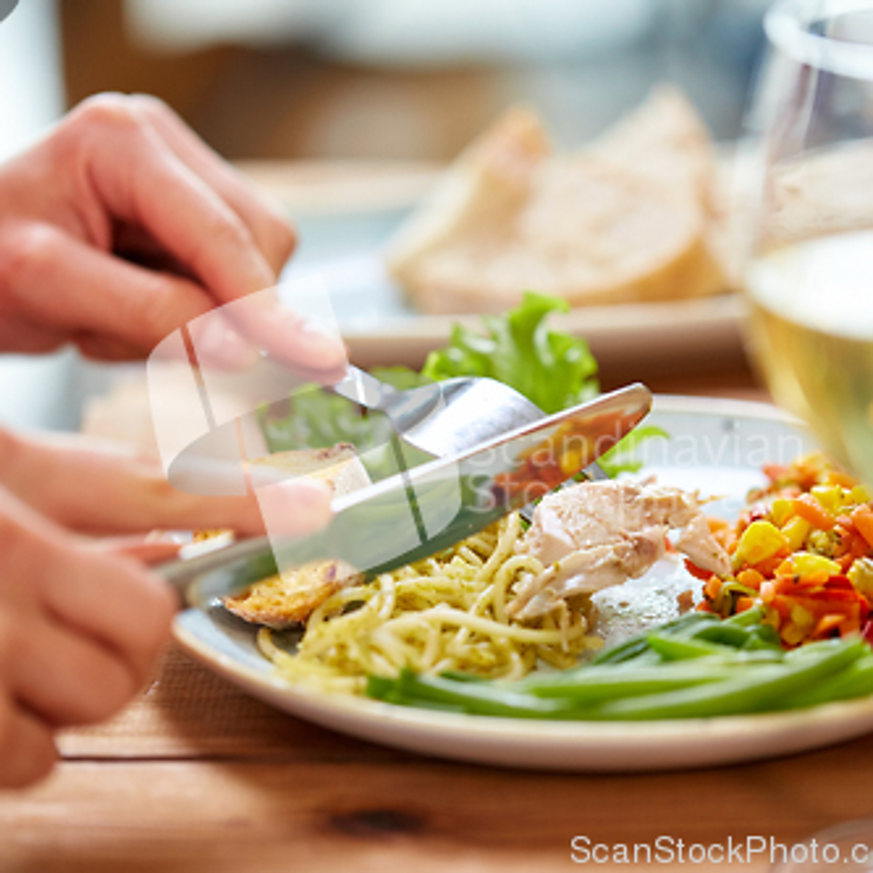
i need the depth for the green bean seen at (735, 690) Around 49.9 cm.
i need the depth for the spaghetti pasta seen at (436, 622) Around 57.1 cm.
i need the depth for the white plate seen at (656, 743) Around 48.8 cm.
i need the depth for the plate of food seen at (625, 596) Around 60.2 cm.
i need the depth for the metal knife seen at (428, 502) Around 55.4 cm.
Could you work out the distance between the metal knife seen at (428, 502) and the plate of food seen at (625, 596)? Around 8.4 cm.
